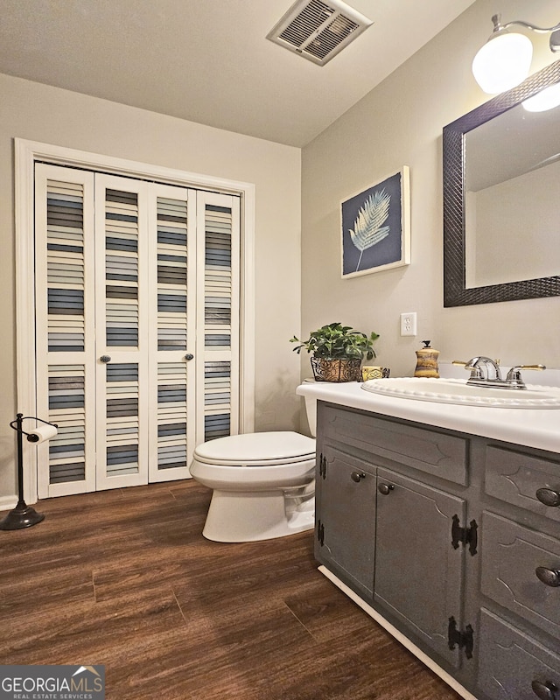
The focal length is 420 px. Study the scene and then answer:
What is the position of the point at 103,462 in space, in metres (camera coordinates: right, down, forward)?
(-1.03, 0.66, 2.45)

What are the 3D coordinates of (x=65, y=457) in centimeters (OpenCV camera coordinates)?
(-121, 61, 237)

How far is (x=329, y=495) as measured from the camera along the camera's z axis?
1518mm

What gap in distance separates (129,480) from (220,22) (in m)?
2.39

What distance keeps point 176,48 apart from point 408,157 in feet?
3.92

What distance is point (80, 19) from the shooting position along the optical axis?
5.82 feet

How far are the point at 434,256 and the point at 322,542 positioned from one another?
127 centimetres

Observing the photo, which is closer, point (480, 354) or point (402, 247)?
point (480, 354)

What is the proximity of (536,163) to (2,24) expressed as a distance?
87.9 inches

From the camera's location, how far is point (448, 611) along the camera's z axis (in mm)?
1037

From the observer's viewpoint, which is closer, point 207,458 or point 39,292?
point 207,458

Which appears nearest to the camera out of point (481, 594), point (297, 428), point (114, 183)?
point (481, 594)

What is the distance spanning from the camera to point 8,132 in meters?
2.17

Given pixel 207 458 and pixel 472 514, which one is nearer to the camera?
pixel 472 514

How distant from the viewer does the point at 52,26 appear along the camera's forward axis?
1.81m

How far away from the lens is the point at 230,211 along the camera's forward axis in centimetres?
276

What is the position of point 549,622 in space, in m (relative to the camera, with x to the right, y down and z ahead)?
(0.53, 0.54, 0.83)

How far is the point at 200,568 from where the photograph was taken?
163 cm

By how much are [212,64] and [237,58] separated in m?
0.14

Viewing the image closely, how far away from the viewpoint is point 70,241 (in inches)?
92.4

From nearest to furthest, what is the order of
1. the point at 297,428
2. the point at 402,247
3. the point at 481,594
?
the point at 481,594, the point at 402,247, the point at 297,428

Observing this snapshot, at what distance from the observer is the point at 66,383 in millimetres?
2359

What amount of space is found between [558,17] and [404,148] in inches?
28.2
